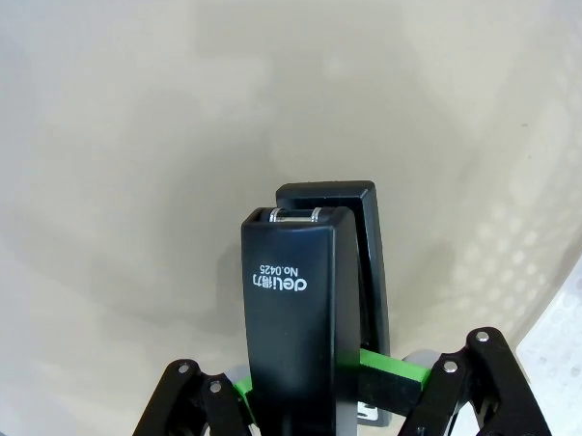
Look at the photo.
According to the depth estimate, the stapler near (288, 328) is 0.088 metres from the camera.
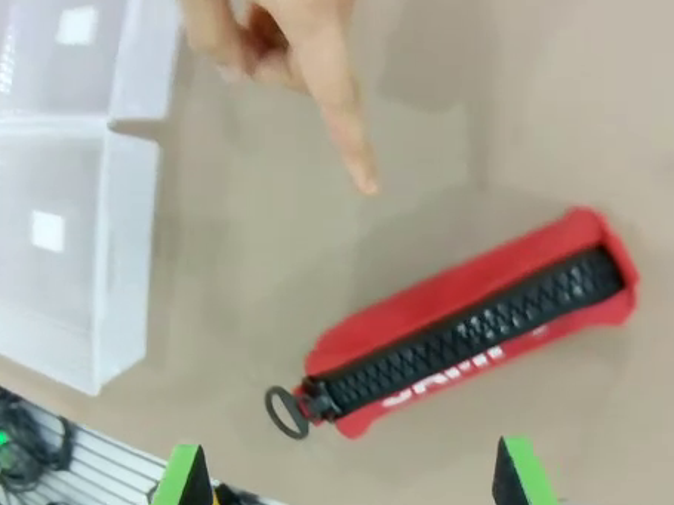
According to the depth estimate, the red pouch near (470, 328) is 0.259 metres from the camera.
